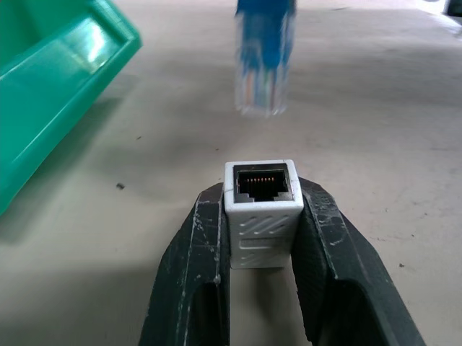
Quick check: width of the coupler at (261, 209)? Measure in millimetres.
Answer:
Approximately 20 mm.
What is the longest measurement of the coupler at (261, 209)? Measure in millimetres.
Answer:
About 34 mm.
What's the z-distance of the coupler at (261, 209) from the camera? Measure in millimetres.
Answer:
It's 75 mm away.
